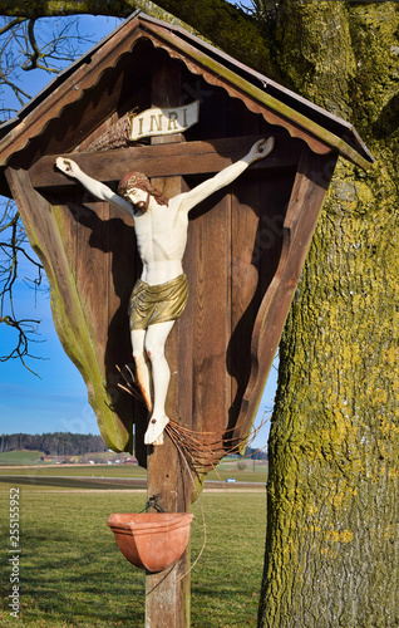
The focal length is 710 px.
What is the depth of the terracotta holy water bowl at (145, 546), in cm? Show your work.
Edges: (107, 522), (191, 522)
Real size: about 36.1 cm
Apparent size = 191 - 107 = 84 px
Depth = focal length * real size / apparent size = 710 * 36.1 / 84 = 305.1 cm
